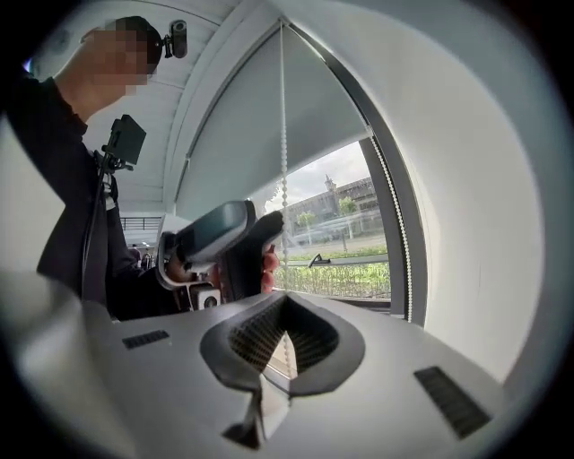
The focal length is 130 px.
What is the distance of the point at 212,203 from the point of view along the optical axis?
2.689ft

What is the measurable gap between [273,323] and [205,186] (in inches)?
42.92

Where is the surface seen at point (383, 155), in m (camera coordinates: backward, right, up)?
(-0.226, 0.200, 0.149)

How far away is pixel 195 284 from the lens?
13.0cm

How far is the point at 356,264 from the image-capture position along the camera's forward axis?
611mm

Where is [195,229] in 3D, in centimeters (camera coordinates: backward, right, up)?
(-10.9, -8.3, -0.2)

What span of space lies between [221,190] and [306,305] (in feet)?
2.553

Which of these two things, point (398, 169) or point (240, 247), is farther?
point (398, 169)

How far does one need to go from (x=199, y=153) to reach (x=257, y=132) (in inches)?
39.77

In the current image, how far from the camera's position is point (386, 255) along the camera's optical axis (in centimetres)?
52.2

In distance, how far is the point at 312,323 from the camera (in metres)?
0.074

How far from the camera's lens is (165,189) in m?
2.327

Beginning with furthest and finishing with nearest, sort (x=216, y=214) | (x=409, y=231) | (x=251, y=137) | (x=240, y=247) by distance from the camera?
(x=251, y=137)
(x=409, y=231)
(x=240, y=247)
(x=216, y=214)

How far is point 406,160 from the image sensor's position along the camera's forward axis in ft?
0.608

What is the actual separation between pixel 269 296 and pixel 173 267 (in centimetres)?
11.5

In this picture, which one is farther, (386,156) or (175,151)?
(175,151)

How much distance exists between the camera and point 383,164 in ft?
0.758

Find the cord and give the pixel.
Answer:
(282,134)
